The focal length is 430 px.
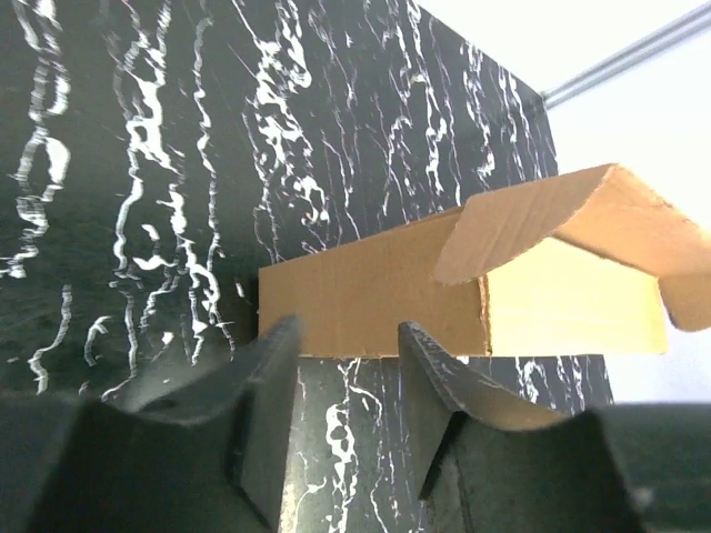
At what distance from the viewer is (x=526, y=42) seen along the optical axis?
72.5cm

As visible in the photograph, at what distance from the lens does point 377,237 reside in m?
0.222

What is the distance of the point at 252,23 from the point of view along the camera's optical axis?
37.4 centimetres

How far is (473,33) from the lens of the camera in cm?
66.9

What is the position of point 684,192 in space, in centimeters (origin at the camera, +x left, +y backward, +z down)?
(-53.5, -69.8, -12.7)

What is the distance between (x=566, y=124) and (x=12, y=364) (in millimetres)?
929

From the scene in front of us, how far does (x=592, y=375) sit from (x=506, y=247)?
0.626 m

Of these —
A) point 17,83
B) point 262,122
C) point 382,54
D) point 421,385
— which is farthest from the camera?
point 382,54

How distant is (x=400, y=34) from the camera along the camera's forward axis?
1.740 feet

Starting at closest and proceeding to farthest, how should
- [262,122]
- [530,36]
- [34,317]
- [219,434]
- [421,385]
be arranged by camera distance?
[219,434] → [421,385] → [34,317] → [262,122] → [530,36]

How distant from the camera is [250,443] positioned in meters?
0.079

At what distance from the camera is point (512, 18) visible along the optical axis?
26.30 inches

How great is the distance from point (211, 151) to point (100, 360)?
0.162 meters

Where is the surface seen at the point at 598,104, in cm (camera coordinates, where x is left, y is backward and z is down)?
(-45.4, -80.8, -31.2)

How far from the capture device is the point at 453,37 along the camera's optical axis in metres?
0.628

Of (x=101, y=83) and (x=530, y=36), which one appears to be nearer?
(x=101, y=83)

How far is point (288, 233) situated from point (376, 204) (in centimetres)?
11.3

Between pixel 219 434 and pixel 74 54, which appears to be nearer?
pixel 219 434

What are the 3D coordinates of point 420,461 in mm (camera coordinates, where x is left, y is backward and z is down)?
(-16, -105, 47)

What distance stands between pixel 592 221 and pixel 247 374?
18.4 centimetres

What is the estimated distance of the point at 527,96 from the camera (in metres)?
0.764

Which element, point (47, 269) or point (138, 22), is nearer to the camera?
point (47, 269)

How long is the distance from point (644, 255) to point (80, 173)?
1.157 feet
